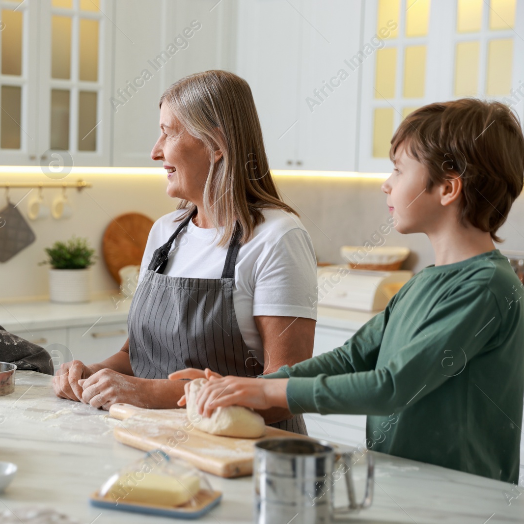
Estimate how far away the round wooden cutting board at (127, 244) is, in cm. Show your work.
Opposite edges: (142, 214), (119, 286)
Physical size ≈ 35.2 cm
Size in pixels = √((142 - 119)² + (286 - 214)²) = 76 px
Focal length ≈ 780 px
Distance = focal length × physical size / size in pixels = 780 × 35.2 / 76 = 361.3 cm
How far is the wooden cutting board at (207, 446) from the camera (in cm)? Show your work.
Opposite edges: (110, 407), (307, 437)
Physical size ≈ 28.6 cm
Size in pixels = √((307 - 110)² + (437 - 407)²) = 199 px
Distance = focal length × physical size / size in pixels = 780 × 28.6 / 199 = 112.1 cm
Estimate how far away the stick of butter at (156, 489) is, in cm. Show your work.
Opposite edges: (102, 486), (198, 490)
Physical size ≈ 11.3 cm
Size in pixels = √((198 - 102)² + (490 - 486)²) = 96 px
Distance = focal length × physical size / size in pixels = 780 × 11.3 / 96 = 91.8 cm
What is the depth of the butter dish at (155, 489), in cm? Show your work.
Opposite edges: (103, 483), (221, 499)
Physical size ≈ 14.0 cm
Size in pixels = √((221 - 103)² + (499 - 483)²) = 119 px
Distance = focal length × physical size / size in pixels = 780 × 14.0 / 119 = 91.8 cm
